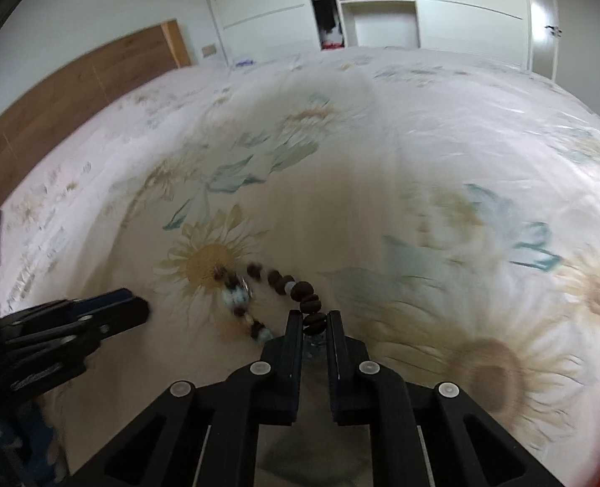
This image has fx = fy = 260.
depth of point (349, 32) That's 1559 millimeters.
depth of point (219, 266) That's 171 millimeters.
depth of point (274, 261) That's 159 millimeters.
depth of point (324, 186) That's 180 millimeters.
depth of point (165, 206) That's 240 millimeters.
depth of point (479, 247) That's 118 millimeters.
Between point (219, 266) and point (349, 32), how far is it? Roughly 2271 millimeters.
